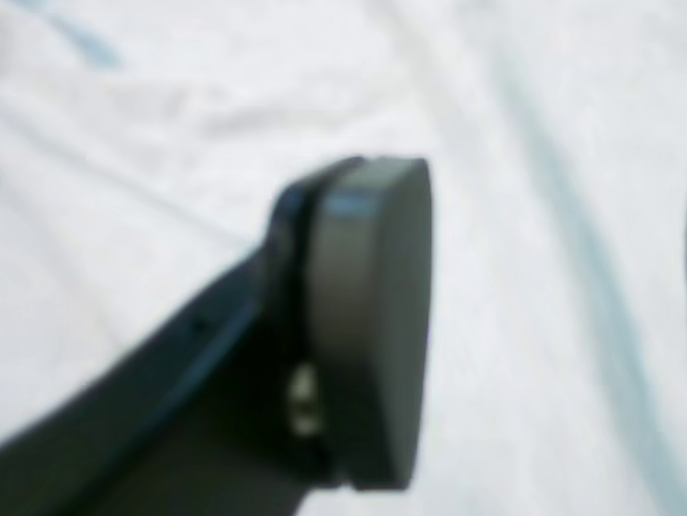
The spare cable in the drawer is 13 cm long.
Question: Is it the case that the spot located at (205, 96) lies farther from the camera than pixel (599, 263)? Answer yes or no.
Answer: yes

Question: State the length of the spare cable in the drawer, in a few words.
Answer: 13 cm

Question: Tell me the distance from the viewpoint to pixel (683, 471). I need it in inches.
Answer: Measured from the camera, pixel (683, 471) is 9.1 inches away.

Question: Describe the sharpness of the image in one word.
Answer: Blurry

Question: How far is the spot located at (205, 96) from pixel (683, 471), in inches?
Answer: In the real scene, the spot located at (205, 96) and pixel (683, 471) are separated by 10.5 inches, point to point.

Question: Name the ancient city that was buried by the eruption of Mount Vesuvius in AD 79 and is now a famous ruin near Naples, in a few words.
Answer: Pompeii

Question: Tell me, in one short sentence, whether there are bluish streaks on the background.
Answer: Yes, there are bluish streaks on the background.

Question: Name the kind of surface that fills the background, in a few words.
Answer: Pale, wrinkled fabric

